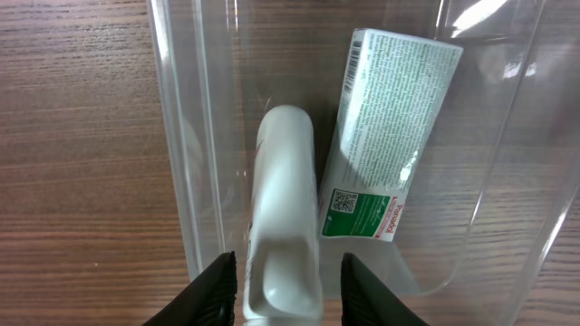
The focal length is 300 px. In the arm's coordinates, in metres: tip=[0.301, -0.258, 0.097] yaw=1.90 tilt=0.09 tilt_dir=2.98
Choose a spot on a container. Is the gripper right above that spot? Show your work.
Container: pixel (252, 53)
Going straight down, the gripper lands at: (283, 155)
Error right in the image ≈ -0.018 m
Error up in the image ≈ 0.063 m
Image right, in the arm's axes = (cos(yaw), sin(yaw)) = (cos(1.90), sin(1.90)) = (-0.323, 0.946)
Image up, in the arm's axes = (-sin(yaw), cos(yaw)) = (-0.946, -0.323)
Move = error right × image right + error up × image up = -0.018 × (-0.323, 0.946) + 0.063 × (-0.946, -0.323) = (-0.054, -0.037) m
New position = tip + move = (0.301, -0.258) + (-0.054, -0.037) = (0.247, -0.295) m
Length of the move = √((-0.054)² + (-0.037)²) = 0.065 m
Lined up (within 0.02 m)? 0.065 ≥ 0.02, so no
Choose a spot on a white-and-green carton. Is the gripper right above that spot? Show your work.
White-and-green carton: pixel (401, 66)
Going straight down, the gripper lands at: (283, 155)
Error right in the image ≈ 0.056 m
Error up in the image ≈ 0.059 m
Image right, in the arm's axes = (cos(yaw), sin(yaw)) = (cos(1.90), sin(1.90)) = (-0.323, 0.946)
Image up, in the arm's axes = (-sin(yaw), cos(yaw)) = (-0.946, -0.323)
Move = error right × image right + error up × image up = 0.056 × (-0.323, 0.946) + 0.059 × (-0.946, -0.323) = (-0.074, 0.034) m
New position = tip + move = (0.301, -0.258) + (-0.074, 0.034) = (0.227, -0.224) m
Length of the move = √((-0.074)² + 0.034²) = 0.081 m
Lined up (within 0.02 m)? 0.081 ≥ 0.02, so no
